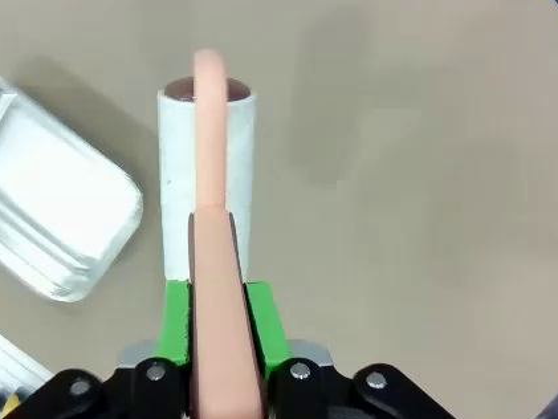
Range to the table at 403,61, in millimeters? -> 386 mm, roughly.
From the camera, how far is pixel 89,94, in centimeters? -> I'd say 38.4 cm.
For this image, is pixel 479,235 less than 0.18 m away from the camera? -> No.
